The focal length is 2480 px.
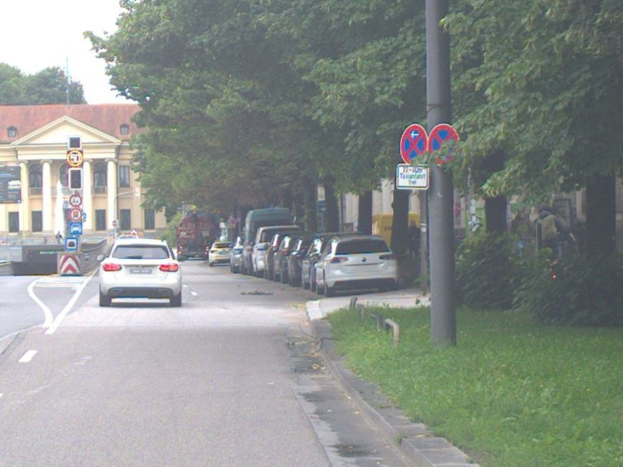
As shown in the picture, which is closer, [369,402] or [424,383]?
[424,383]

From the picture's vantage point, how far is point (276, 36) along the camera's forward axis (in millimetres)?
32396

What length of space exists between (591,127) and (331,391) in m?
5.29

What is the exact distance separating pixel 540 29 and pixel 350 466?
5410mm

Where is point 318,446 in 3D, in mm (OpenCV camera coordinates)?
(47, 1519, 17783)

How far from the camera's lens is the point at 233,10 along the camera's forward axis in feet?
109

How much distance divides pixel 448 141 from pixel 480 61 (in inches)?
38.1

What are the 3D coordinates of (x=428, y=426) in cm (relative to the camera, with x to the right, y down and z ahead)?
(86, 141, 1828)

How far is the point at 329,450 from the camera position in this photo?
57.8 feet

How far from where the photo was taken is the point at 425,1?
1133 inches

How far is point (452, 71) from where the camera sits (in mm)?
27925

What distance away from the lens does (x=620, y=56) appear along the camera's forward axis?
17.6 meters

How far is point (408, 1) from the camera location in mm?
29142

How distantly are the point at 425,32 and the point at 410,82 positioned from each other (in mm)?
789

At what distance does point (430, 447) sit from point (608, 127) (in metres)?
4.51

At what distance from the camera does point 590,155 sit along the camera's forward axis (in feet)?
64.7

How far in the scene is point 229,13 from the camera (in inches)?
1287

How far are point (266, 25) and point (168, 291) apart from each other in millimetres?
20202

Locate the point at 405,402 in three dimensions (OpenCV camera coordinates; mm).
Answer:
(785, 1396, 20740)
